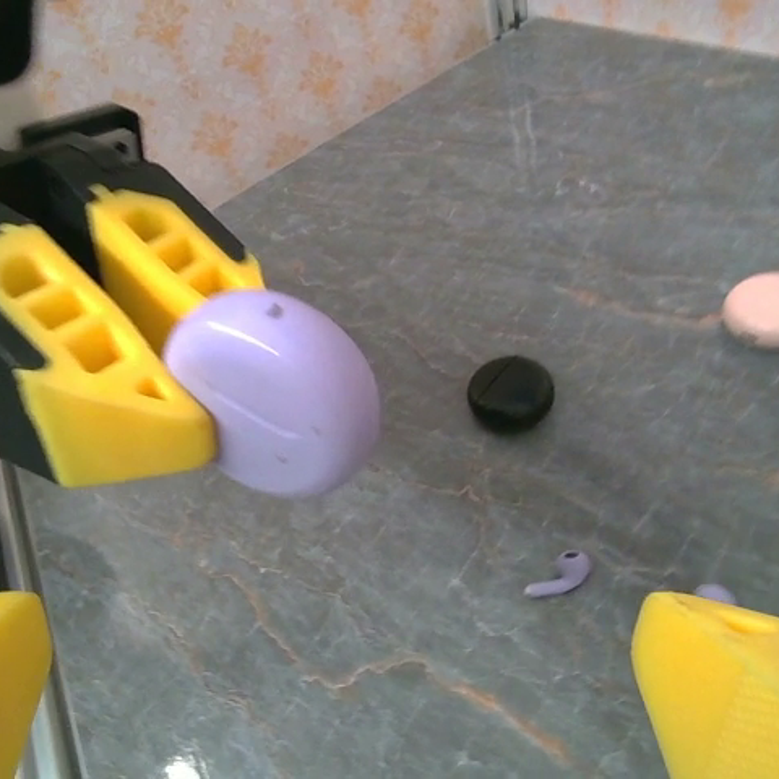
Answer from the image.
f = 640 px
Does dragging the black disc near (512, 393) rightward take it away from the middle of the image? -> yes
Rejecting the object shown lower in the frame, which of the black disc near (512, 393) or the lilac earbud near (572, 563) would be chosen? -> the black disc
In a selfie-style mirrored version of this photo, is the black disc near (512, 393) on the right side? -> no
